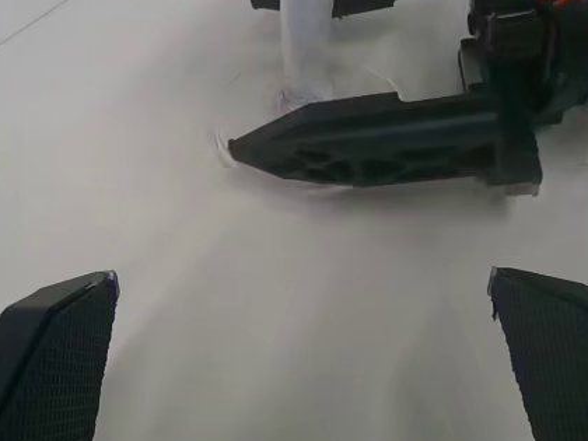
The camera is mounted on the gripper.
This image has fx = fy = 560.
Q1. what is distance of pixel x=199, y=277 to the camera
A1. Roughly 17.9 centimetres

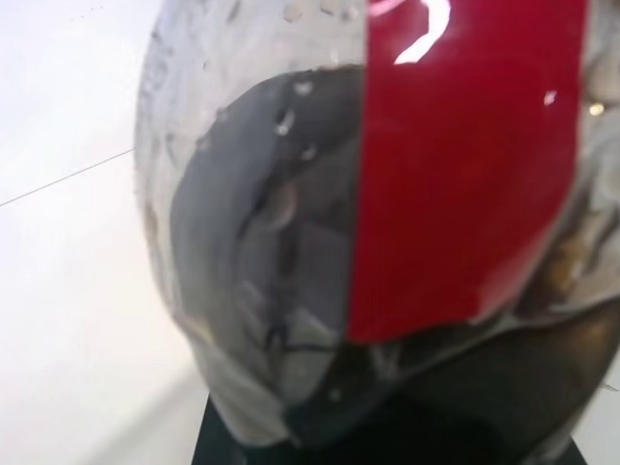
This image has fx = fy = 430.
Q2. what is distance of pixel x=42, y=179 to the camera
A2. Roughly 24.4 centimetres

